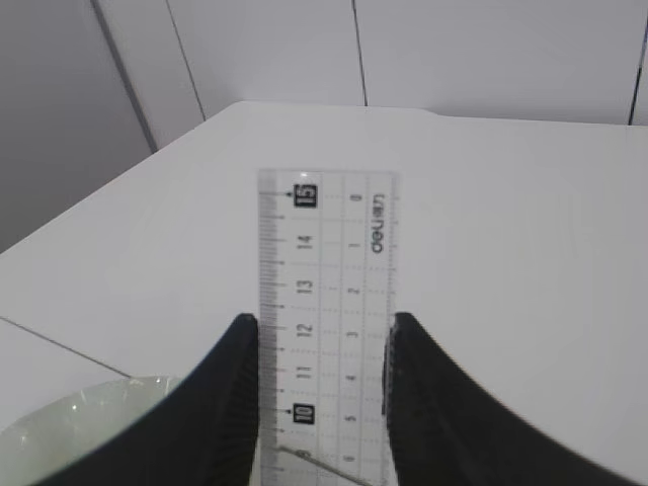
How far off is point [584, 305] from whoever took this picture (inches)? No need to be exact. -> 17
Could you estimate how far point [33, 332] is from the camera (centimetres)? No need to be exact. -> 54
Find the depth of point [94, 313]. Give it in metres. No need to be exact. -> 0.54
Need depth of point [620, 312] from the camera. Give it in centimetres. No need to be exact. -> 42
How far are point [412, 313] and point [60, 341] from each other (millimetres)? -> 361
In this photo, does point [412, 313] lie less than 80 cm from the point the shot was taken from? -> yes
